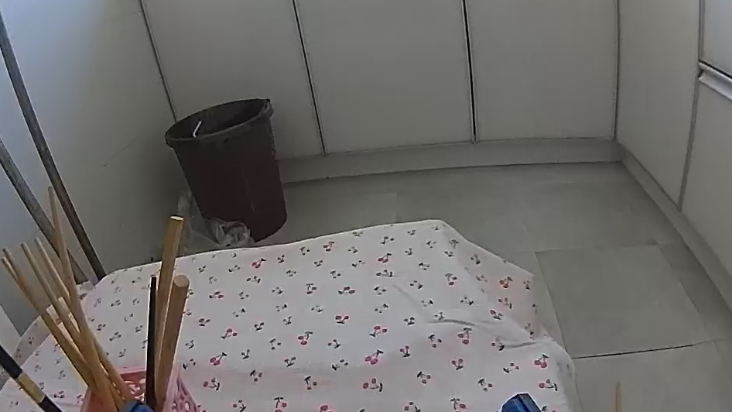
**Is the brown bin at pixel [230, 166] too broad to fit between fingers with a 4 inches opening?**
yep

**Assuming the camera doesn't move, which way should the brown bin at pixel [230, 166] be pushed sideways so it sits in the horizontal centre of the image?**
right

